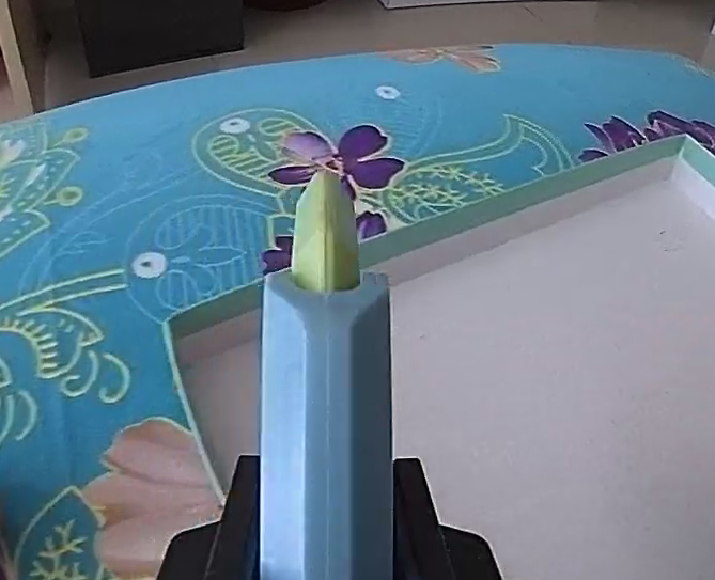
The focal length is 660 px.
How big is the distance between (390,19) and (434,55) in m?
1.088

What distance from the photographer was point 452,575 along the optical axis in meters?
0.081

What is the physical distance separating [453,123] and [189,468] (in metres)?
0.237

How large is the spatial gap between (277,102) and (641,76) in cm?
26.2

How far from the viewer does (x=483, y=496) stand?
0.725 feet

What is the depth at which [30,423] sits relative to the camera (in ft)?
0.758

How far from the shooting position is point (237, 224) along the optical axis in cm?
30.1

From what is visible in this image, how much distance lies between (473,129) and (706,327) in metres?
0.166

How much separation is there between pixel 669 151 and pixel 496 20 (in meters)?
1.255

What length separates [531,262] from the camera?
295 millimetres

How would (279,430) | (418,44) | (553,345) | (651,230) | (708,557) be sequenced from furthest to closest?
(418,44), (651,230), (553,345), (708,557), (279,430)

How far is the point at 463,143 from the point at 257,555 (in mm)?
295

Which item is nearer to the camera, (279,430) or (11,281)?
(279,430)

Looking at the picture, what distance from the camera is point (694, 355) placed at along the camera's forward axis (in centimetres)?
26.5

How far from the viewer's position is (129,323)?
10.37 inches

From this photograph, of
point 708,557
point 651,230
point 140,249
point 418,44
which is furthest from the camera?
point 418,44

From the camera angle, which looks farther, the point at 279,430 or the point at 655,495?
the point at 655,495

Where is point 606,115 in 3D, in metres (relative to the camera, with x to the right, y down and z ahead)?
(0.156, -0.108, 0.379)

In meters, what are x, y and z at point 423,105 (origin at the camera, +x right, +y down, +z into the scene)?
(0.039, -0.106, 0.367)

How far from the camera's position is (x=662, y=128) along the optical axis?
37.7cm

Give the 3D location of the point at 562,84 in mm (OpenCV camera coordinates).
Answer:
(134, -132, 396)

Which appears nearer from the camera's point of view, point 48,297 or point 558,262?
point 48,297

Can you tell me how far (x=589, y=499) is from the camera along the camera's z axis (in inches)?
8.68
